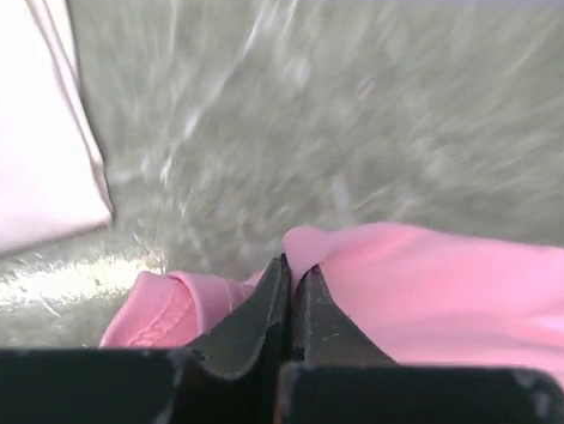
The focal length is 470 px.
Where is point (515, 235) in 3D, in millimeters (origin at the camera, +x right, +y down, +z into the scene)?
(225, 22, 434)

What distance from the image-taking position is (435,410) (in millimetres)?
31

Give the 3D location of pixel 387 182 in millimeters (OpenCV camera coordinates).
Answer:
(94, -26, 412)

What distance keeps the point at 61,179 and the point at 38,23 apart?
0.112 meters

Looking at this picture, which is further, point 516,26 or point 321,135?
point 516,26

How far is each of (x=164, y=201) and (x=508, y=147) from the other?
1.073ft

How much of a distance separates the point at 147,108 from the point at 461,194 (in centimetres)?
28.5

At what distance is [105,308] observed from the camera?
1.146 ft

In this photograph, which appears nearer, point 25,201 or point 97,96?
point 25,201

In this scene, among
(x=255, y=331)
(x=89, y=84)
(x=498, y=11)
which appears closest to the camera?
(x=255, y=331)

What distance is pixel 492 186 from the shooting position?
436 millimetres

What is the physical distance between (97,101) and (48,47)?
48mm

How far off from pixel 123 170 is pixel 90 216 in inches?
1.86

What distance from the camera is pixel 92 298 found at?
34.9 cm

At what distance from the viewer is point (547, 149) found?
457 millimetres

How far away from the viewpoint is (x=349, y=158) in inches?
16.03

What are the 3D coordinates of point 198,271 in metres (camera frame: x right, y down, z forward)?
(-0.064, 0.046, 0.367)

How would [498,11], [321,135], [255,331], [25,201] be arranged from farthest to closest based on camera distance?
[498,11] → [321,135] → [25,201] → [255,331]

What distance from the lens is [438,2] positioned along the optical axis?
45.0 cm

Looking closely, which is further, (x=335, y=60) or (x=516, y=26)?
(x=516, y=26)

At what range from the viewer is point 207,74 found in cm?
39.0

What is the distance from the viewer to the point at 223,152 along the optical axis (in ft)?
1.259

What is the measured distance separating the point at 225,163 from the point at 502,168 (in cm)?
26.6
